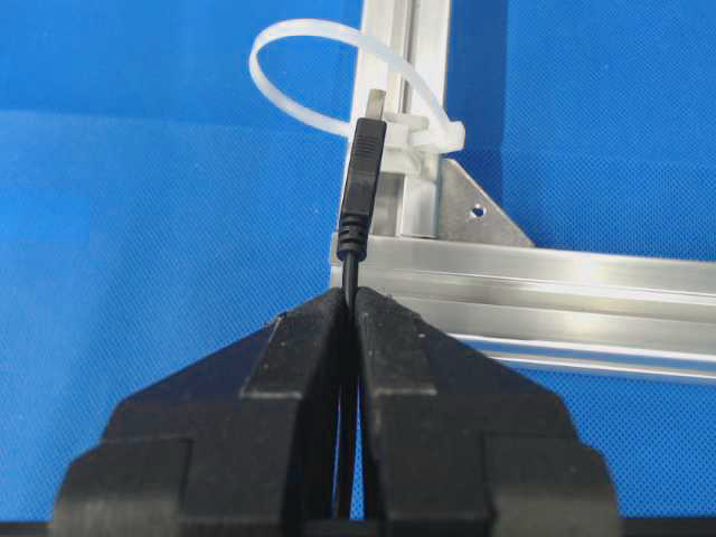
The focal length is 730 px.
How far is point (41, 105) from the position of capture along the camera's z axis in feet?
0.87

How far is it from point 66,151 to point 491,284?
157mm

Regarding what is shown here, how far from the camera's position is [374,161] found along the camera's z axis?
16.7 centimetres

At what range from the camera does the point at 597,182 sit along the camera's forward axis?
9.72 inches

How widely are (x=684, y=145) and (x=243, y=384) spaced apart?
21.5 cm

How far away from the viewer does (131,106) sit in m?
0.26

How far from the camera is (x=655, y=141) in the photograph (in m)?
0.25

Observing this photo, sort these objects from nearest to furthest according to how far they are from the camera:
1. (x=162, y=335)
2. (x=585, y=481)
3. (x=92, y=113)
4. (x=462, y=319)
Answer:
(x=585, y=481), (x=462, y=319), (x=162, y=335), (x=92, y=113)

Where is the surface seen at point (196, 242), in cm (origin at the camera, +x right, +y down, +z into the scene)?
(-5.3, -1.2, 24.4)

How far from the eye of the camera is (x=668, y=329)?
7.93 inches

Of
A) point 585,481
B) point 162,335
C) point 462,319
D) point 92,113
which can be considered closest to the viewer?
point 585,481

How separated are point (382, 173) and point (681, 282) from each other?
3.62 inches

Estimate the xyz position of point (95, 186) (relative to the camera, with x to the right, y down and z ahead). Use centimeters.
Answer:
(-9.0, -3.2, 25.3)

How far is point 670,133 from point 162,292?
0.597ft

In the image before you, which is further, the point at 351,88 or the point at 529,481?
the point at 351,88

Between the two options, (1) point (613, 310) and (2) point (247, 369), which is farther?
(1) point (613, 310)

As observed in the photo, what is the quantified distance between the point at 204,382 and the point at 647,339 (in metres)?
0.15

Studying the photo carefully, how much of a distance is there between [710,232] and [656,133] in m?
0.04

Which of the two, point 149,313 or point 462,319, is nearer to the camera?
point 462,319

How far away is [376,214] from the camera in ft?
0.72

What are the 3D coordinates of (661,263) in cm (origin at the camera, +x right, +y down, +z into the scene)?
(8.8, -0.4, 20.8)

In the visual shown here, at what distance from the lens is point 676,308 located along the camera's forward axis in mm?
206

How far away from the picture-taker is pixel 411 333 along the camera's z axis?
112mm
